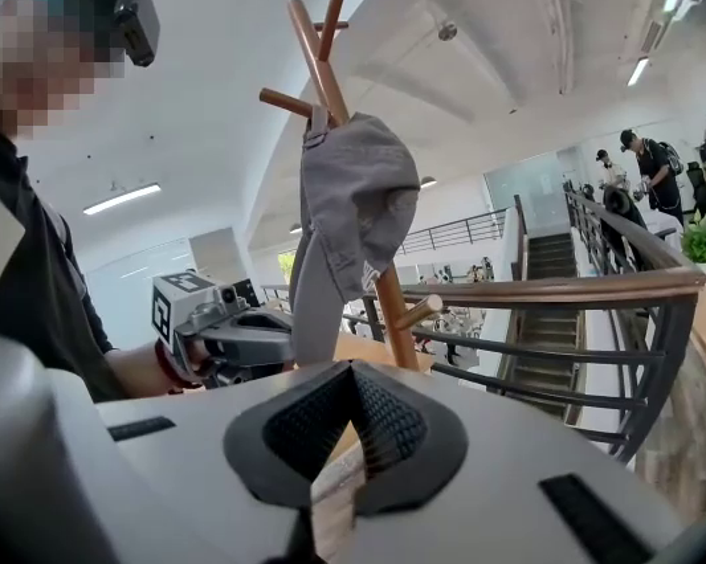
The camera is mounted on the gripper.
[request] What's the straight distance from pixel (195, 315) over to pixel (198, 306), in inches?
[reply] 0.7 inches.
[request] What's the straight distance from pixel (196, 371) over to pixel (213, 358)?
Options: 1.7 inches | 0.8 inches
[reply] 1.7 inches
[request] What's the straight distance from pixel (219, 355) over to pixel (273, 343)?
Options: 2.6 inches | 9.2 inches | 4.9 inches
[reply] 2.6 inches
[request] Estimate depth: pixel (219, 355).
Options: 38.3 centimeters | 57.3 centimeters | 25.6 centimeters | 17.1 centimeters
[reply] 17.1 centimeters
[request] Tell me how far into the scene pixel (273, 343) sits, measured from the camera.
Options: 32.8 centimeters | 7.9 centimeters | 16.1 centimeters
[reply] 16.1 centimeters
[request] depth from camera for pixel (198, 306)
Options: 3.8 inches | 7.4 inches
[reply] 7.4 inches
